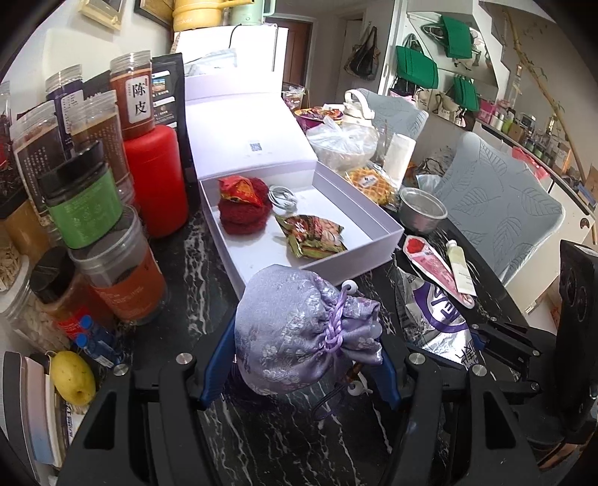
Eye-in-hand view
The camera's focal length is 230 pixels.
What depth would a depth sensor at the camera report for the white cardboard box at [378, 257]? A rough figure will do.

approximately 29 cm

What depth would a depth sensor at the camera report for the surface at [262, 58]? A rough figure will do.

approximately 74 cm

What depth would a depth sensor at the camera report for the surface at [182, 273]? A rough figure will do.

approximately 27 cm

